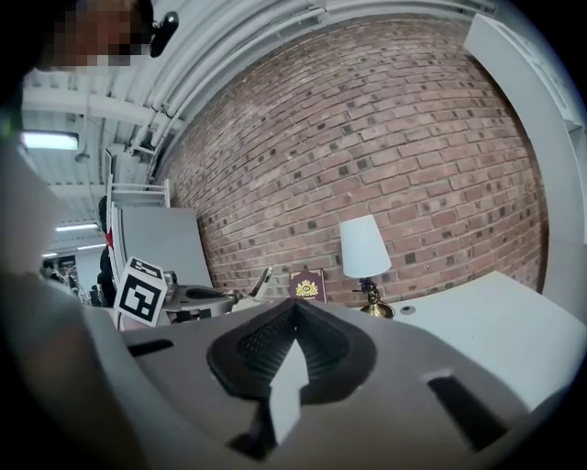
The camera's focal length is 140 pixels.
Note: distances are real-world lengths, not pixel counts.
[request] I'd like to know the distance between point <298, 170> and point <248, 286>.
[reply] 725 millimetres.
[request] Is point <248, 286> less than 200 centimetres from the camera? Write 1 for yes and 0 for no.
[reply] 1
